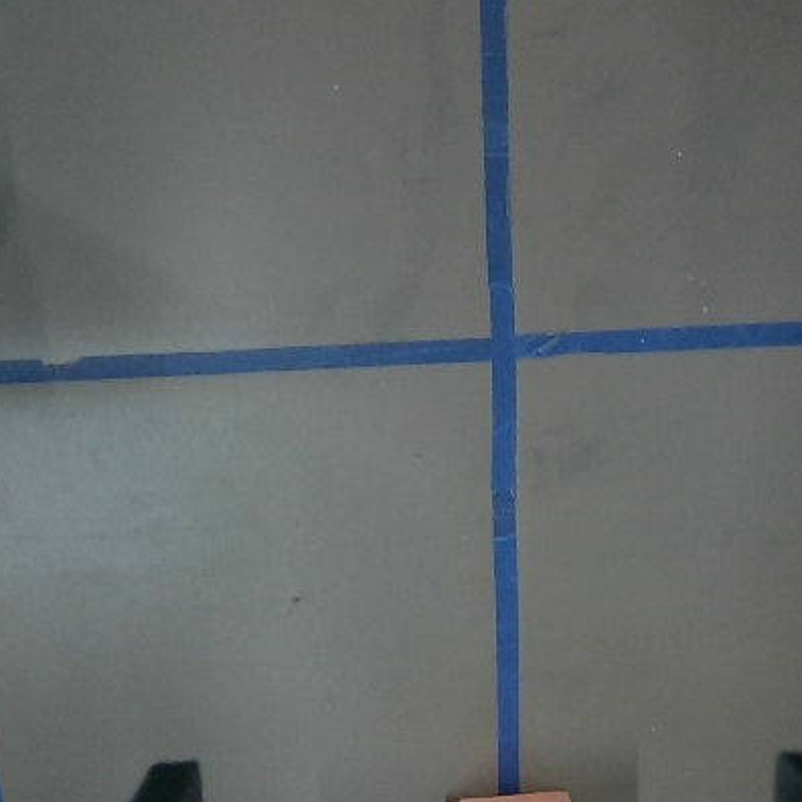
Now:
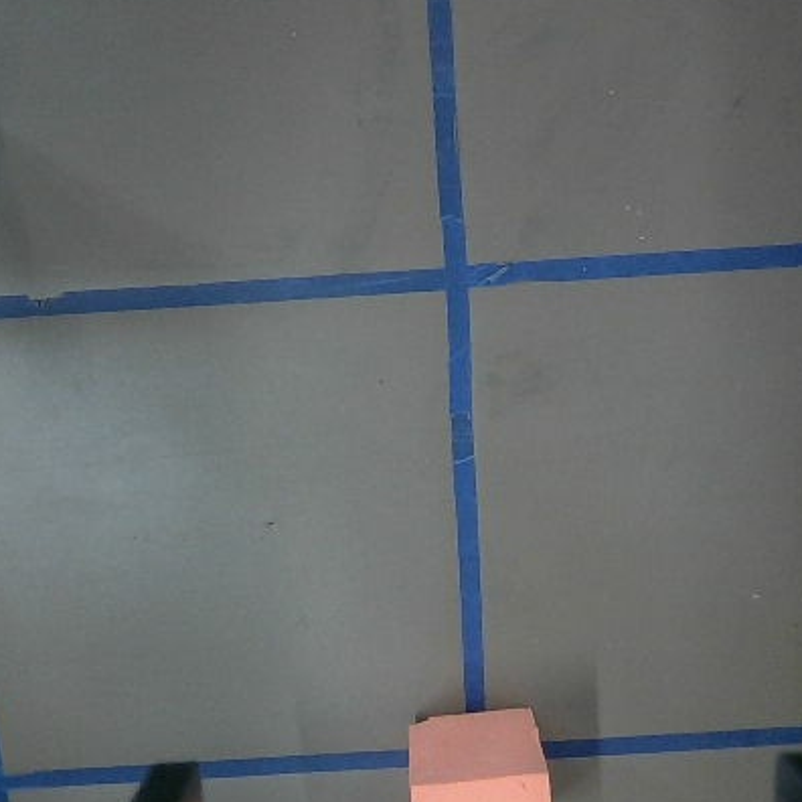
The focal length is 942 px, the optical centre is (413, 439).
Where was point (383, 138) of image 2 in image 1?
[428, 199]
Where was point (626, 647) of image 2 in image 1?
[671, 731]
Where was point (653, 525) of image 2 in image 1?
[704, 608]
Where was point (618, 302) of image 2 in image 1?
[676, 376]
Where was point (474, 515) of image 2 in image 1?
[515, 595]
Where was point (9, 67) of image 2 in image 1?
[22, 116]
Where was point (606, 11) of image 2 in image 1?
[675, 66]
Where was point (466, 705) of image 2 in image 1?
[499, 788]
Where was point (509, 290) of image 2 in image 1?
[559, 362]
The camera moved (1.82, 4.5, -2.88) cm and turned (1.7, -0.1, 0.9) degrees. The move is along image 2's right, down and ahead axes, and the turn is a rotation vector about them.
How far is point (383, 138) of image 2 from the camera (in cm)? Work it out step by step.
In image 1: (428, 199)
Lens distortion: small
Corrected for the turn = (428, 199) rotated by (-1.7, 0.1, -0.9) degrees = (426, 228)
Shift in y = 228 - 138 = 90 px
Pixels from centre = 228 - 439 = -211 px
Depth = (focal length * move down - pixels from centre * move ahead) / shift = (942 * 4.5 - (-211) * (-2.88)) / 90 = (4239 - 607.68) / 90 = 3631.32 / 90 = 40.3 cm
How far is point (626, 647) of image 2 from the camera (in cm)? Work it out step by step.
In image 1: (671, 731)
Lens distortion: small
Corrected for the turn = (671, 731) rotated by (-1.7, 0.1, -0.9) degrees = (680, 758)
Shift in y = 758 - 647 = 111 px
Pixels from centre = 758 - 439 = 319 px
Depth = (focal length * move down - pixels from centre * move ahead) / shift = (942 * 4.5 - 319 * (-2.88)) / 111 = (4239 - (-918.72)) / 111 = 5157.72 / 111 = 46.5 cm
